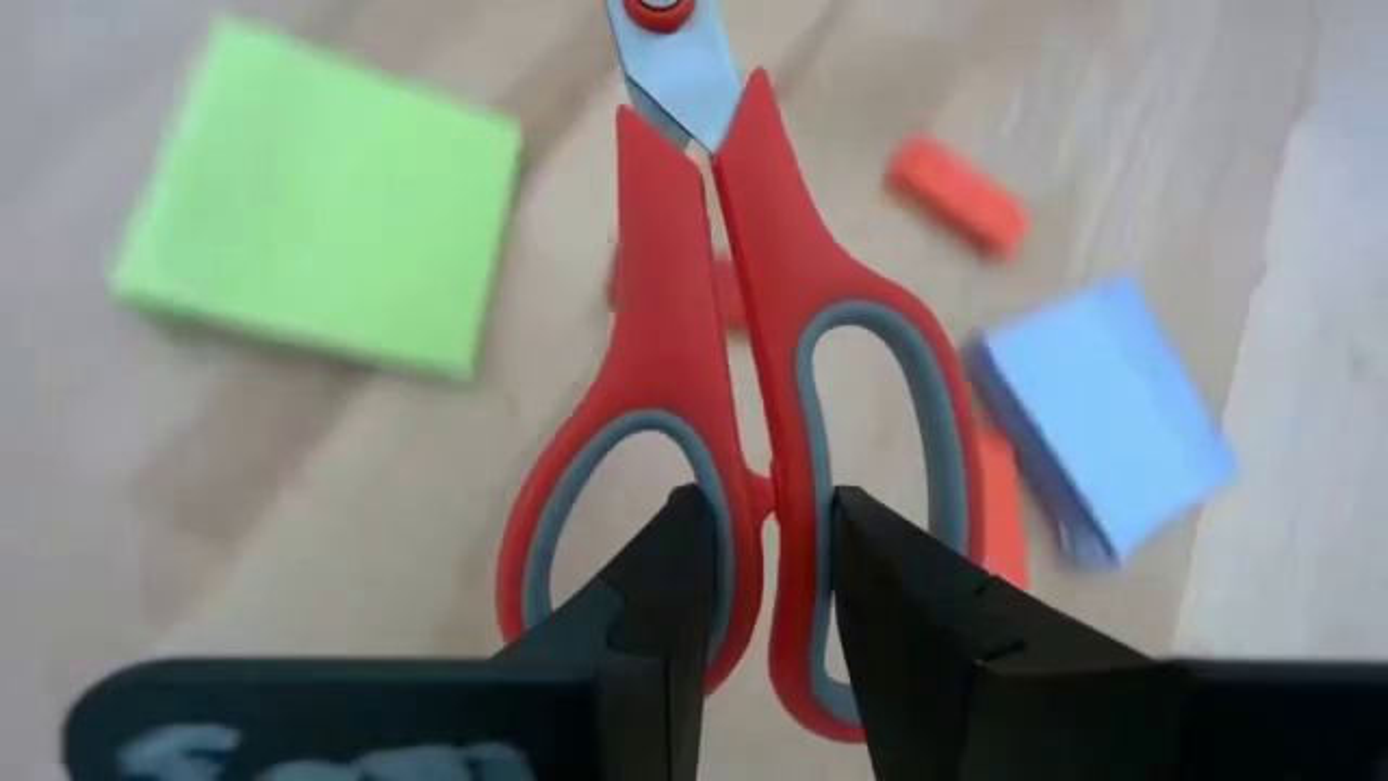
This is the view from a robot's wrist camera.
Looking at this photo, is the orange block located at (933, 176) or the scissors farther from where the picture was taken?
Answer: Measured from the camera, the farther of the orange block located at (933, 176) and the scissors is the orange block.
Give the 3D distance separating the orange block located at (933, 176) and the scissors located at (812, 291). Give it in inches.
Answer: Going straight from the orange block located at (933, 176) to the scissors located at (812, 291) covers 6.0 inches.
